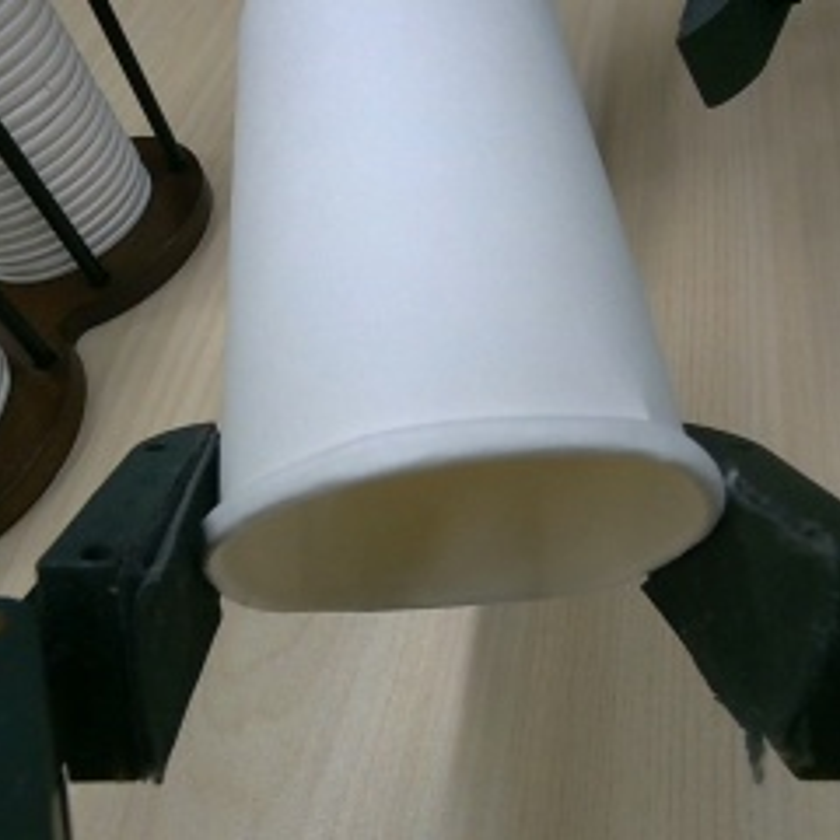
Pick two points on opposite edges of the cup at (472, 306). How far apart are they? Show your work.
True size: about 4.3 cm
Edges: (232, 306), (645, 306)
Apparent size = 645 - 232 = 413 px
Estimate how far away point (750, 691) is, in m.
0.076
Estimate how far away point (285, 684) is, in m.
0.183
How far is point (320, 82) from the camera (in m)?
0.082
